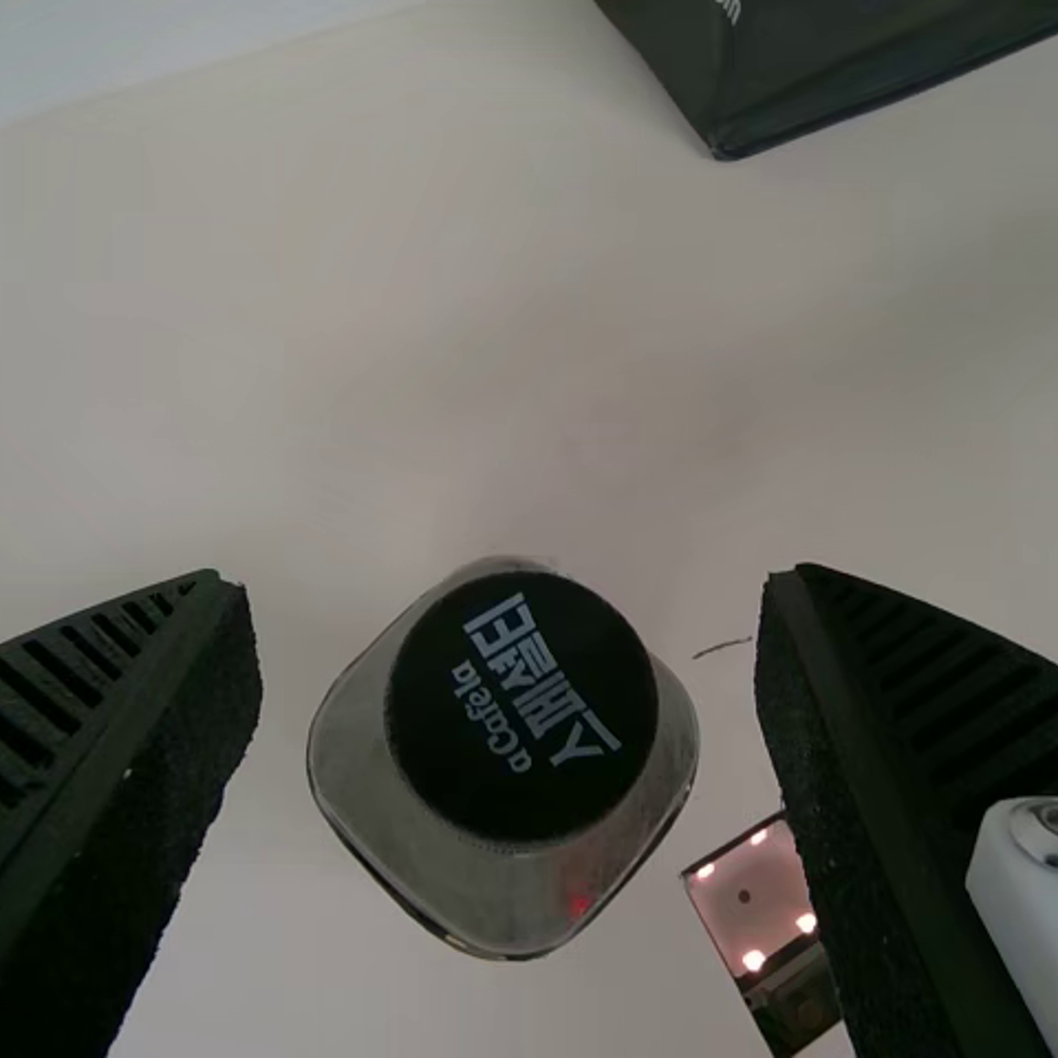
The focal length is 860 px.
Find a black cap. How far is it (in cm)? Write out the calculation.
Position in the image: (519, 704)
Edges: (401, 647), (642, 768)
Size in pixels = sqrt((642 - 401)^2 + (768 - 647)^2) = 270 px
True size ≈ 3.7 cm
Depth = focal length * true size / size in pixels = 860 * 3.7 / 270 = 11.8 cm
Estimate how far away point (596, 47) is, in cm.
39.2
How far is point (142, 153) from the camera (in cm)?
34.5
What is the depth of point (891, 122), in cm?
39.5
